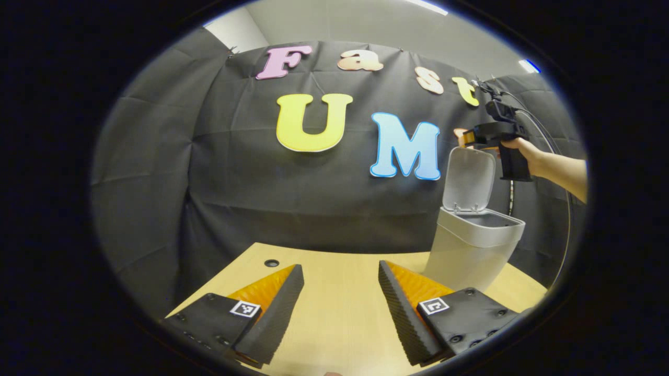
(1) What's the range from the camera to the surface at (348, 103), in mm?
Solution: It's 674 mm away.
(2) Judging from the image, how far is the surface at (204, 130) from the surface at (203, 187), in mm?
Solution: That's roughly 360 mm.
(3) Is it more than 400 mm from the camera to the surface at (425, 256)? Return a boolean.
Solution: True
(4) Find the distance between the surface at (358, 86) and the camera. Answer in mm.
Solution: Roughly 668 mm.
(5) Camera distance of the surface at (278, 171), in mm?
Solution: Estimated at 674 mm.
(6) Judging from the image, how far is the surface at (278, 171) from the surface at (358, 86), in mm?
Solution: 613 mm or so.
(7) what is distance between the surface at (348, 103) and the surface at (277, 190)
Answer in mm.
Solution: I'd say 555 mm.
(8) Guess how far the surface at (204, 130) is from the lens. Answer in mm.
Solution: It's roughly 645 mm from the lens.
